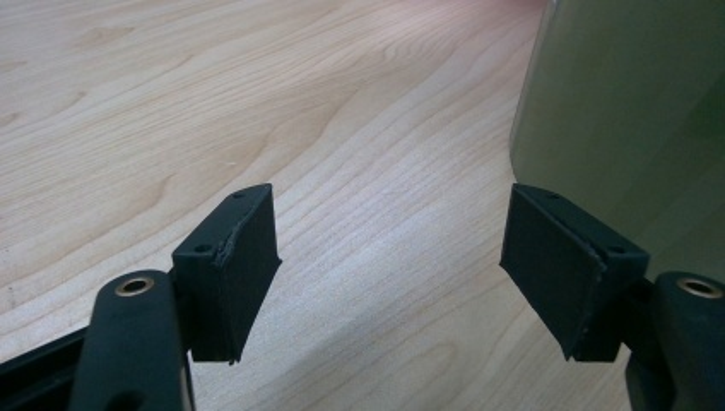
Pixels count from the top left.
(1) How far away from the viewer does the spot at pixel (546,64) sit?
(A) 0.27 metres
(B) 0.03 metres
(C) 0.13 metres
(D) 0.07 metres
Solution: C
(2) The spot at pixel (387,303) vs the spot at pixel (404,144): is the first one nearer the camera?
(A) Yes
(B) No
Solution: A
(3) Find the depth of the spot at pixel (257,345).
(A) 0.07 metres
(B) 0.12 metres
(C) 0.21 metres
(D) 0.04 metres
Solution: B
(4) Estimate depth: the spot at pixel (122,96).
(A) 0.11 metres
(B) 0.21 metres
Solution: B
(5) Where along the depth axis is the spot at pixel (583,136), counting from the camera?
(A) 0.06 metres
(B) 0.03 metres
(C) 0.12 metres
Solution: C
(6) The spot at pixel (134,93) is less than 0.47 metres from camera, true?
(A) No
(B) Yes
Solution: B
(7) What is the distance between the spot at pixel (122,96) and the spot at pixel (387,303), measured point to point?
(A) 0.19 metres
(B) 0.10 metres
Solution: A
